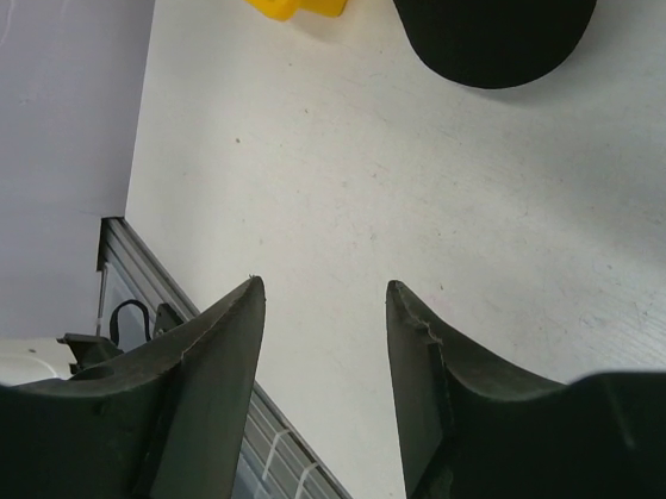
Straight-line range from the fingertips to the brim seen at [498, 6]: 13.5 centimeters.
